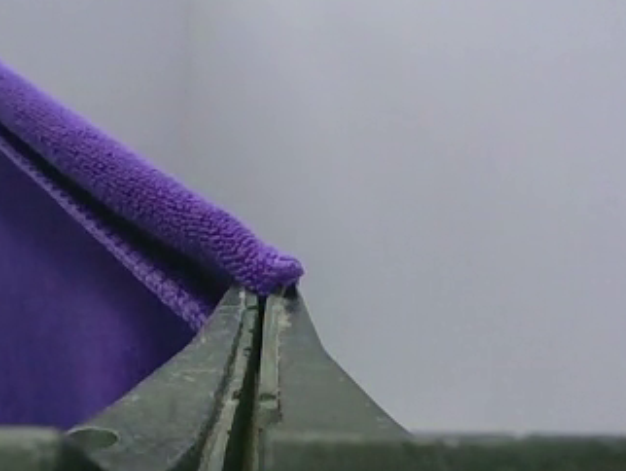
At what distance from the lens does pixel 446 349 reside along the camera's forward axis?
0.91m

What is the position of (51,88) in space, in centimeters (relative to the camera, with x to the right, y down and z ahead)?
(-33.6, -18.9, 96.5)

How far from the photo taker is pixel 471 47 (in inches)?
30.97

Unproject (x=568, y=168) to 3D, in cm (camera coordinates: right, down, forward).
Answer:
(25.0, -6.6, 75.1)

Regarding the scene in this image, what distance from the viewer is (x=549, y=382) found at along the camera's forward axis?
2.725 ft

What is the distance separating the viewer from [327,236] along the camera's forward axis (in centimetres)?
99.8

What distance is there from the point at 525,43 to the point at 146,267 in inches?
26.05

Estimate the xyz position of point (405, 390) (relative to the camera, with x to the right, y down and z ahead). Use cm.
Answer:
(11.6, 19.4, 97.6)

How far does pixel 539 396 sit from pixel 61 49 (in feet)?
2.32

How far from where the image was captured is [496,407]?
0.89m

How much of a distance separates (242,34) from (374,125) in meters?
0.24

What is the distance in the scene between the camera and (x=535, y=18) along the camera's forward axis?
28.89 inches

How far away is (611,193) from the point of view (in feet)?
2.39

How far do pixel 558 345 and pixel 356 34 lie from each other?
0.41 metres

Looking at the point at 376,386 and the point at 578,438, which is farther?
the point at 376,386

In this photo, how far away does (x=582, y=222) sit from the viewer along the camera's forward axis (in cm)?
75.6

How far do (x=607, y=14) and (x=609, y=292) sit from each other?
0.27 meters

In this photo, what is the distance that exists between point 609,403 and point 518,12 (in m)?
0.40

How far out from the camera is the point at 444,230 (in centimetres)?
87.0
